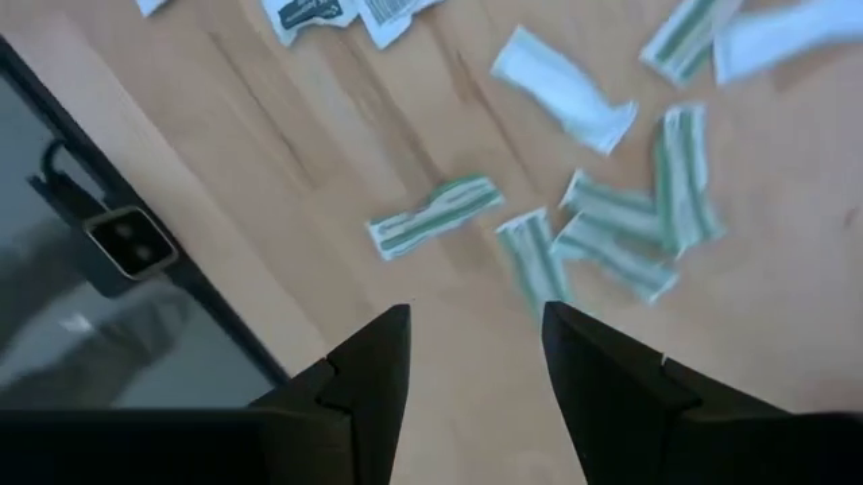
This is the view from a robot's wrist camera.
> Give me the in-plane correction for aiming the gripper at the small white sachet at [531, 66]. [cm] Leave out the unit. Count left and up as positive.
[-4.5, 6.4]
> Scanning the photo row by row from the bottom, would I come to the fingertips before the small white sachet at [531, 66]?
yes
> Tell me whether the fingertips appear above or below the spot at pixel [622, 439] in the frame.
above
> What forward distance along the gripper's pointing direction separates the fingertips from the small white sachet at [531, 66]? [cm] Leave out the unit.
17.0
